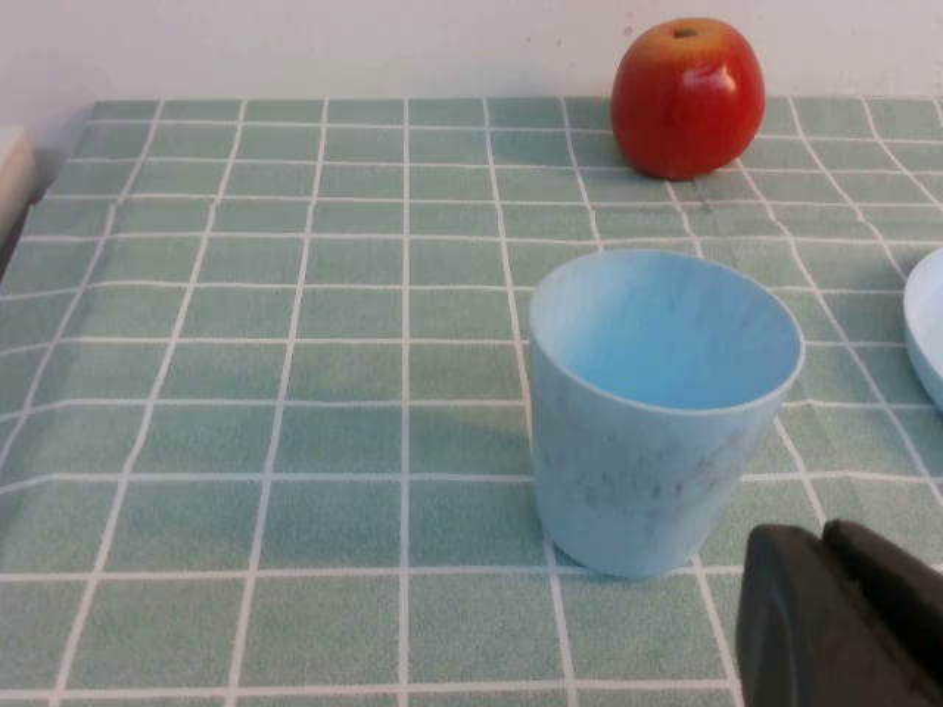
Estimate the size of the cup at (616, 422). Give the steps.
Actual size ≈ 10.5 cm
Endpoints: (550, 538), (708, 262)
Size in the image = sqrt((708 - 550)^2 + (538 - 262)^2) = 318 px
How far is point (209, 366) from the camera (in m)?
0.370
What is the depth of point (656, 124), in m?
0.488
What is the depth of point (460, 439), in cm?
34.2
